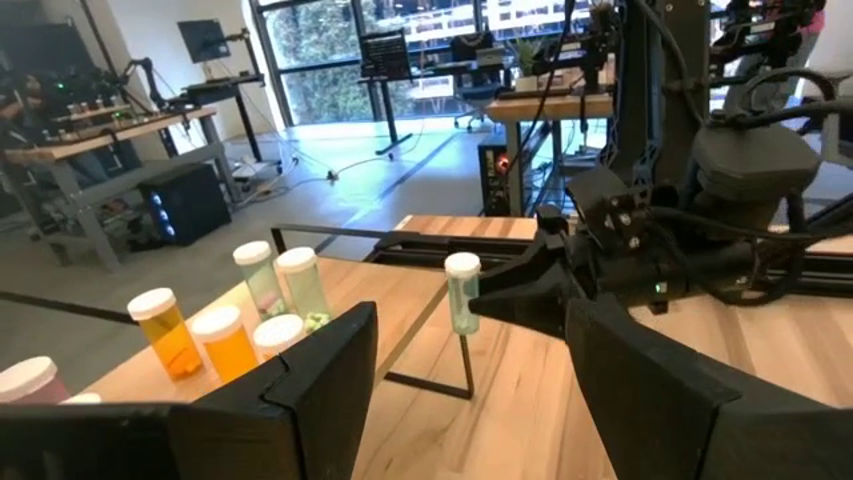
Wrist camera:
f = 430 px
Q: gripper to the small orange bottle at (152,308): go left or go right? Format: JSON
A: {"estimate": "left"}
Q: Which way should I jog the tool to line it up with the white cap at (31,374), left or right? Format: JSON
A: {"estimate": "left"}
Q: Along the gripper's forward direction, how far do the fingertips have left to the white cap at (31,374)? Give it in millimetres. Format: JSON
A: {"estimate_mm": 98}
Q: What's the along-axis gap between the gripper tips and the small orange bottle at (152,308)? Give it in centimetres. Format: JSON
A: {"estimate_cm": 15}
